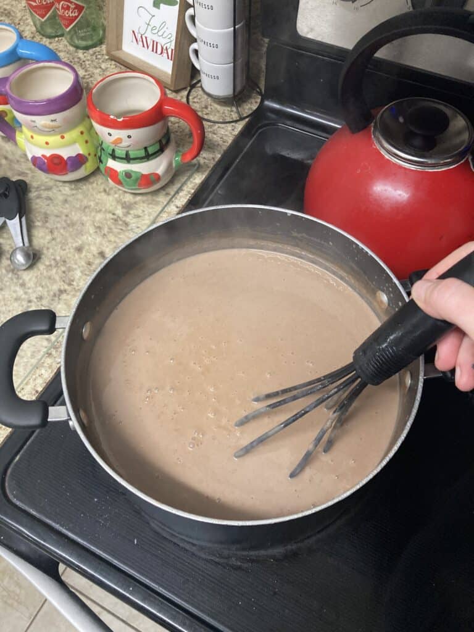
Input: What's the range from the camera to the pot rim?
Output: approximately 60.2 centimetres
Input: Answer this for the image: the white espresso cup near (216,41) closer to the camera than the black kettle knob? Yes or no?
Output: no
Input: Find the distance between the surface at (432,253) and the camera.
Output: approximately 75.6 centimetres
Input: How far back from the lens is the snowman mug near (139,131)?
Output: approximately 79.9 centimetres
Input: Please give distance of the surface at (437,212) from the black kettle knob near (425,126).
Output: approximately 7.9 centimetres
